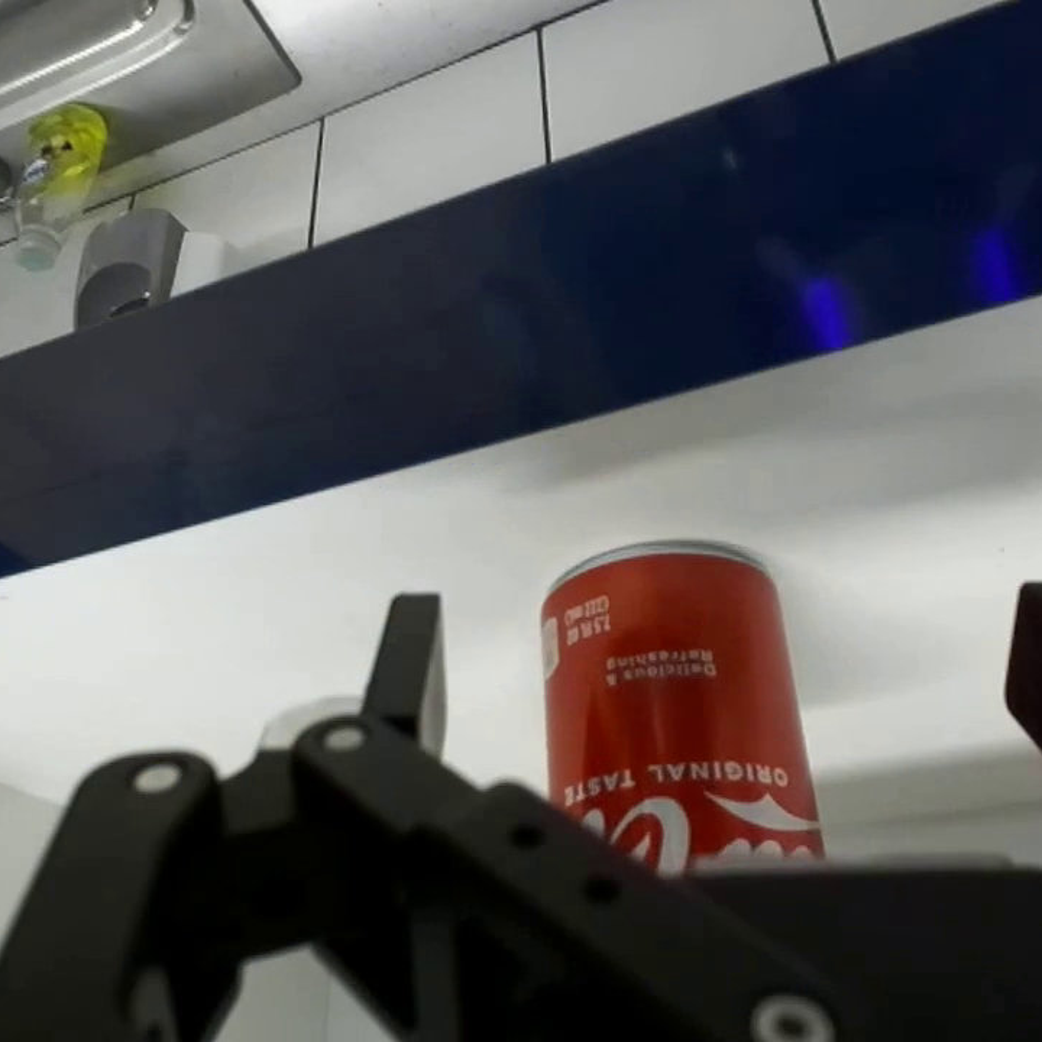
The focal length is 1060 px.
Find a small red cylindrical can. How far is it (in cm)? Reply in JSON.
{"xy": [682, 779], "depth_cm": 20.8}
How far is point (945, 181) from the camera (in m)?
0.187
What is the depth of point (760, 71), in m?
0.707
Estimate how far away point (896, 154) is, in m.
0.194
